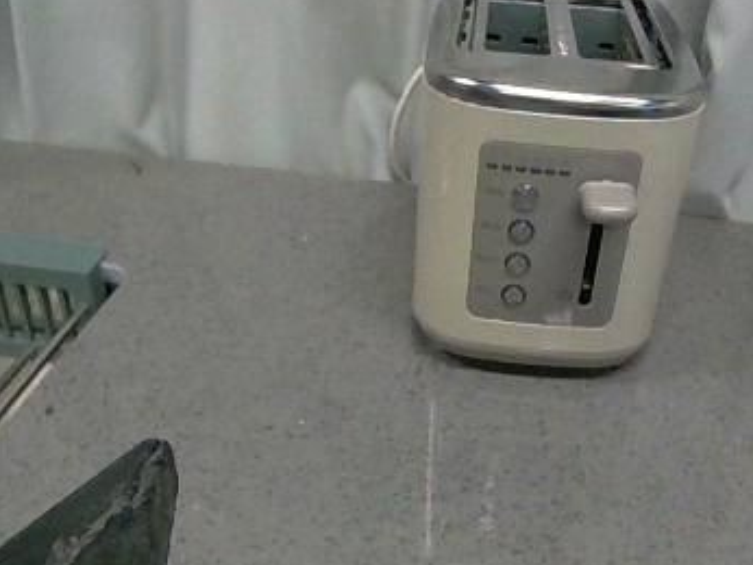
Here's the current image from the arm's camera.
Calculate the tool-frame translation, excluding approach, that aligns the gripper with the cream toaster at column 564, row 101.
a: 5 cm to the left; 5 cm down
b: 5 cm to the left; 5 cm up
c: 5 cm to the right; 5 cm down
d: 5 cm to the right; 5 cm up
c
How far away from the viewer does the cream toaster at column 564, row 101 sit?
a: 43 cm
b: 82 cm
a
